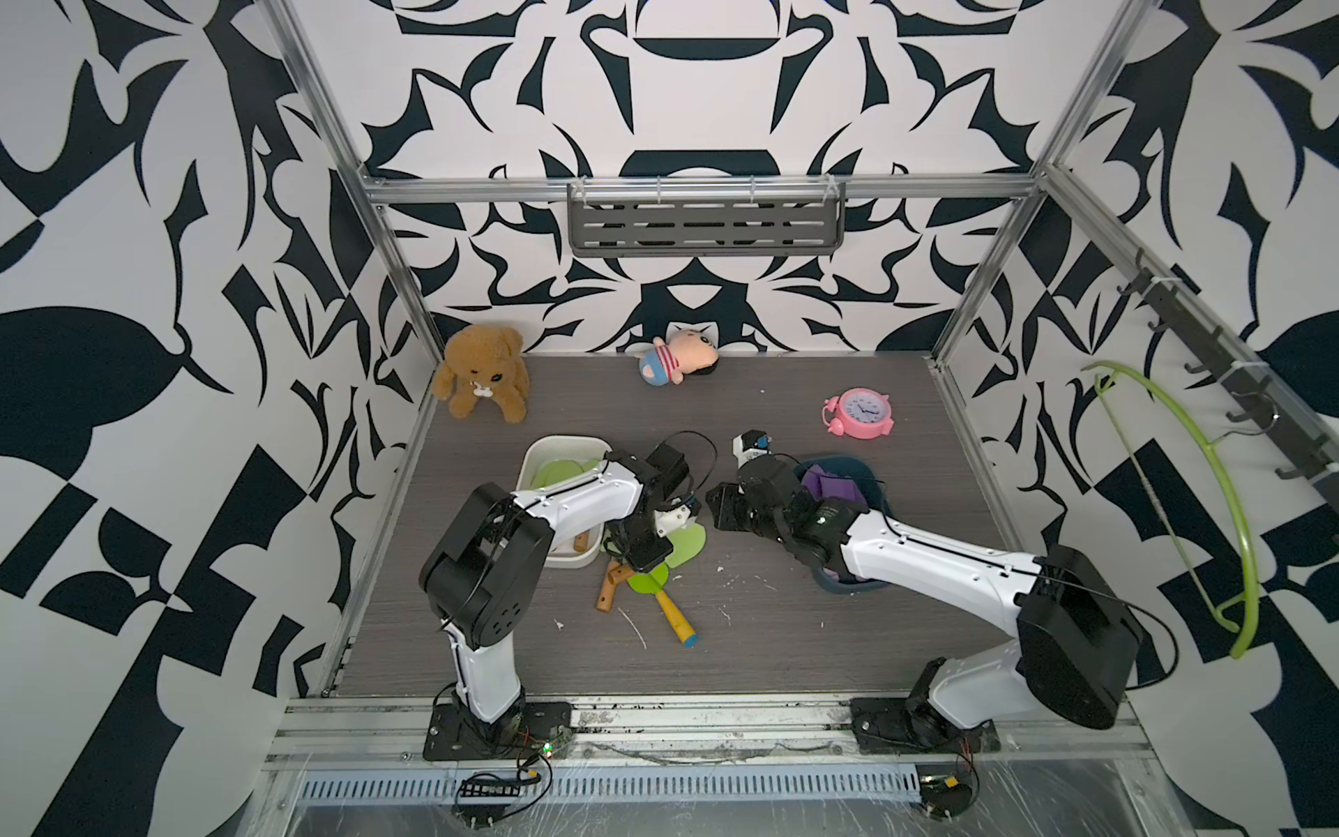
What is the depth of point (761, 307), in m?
1.171
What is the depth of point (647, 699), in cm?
78.4
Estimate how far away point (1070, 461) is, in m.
0.887
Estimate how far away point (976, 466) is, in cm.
108.2
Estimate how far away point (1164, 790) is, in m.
0.724
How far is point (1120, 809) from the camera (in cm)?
71.6
